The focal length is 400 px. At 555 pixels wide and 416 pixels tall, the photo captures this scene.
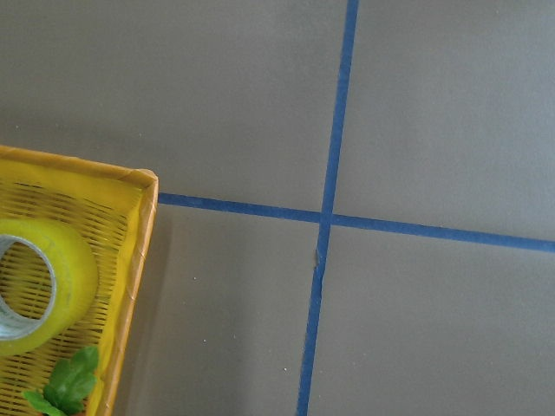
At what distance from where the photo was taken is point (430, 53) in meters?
0.371

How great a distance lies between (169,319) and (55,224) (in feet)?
0.423

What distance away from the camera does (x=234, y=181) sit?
1.219ft

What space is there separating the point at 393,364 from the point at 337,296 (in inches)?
3.12

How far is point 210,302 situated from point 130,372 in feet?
0.317

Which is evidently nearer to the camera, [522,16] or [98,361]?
[98,361]

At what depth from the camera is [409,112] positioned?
0.371 metres

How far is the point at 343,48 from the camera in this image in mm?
373

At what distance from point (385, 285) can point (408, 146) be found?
12.9 cm

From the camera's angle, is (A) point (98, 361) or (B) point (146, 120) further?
(B) point (146, 120)

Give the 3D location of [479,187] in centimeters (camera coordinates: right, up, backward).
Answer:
(18.5, 1.8, -36.8)

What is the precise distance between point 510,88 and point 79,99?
401 millimetres

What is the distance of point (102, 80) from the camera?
37.5cm

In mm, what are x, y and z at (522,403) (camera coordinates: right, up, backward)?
(222, -180, -363)

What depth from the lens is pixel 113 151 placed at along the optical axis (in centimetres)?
37.4

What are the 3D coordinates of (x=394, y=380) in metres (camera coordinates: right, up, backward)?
(0.105, -0.159, -0.365)

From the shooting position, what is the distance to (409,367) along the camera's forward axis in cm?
36.5

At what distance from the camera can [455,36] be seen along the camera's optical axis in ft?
1.219

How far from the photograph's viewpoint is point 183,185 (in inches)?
14.64

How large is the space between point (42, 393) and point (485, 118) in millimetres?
462
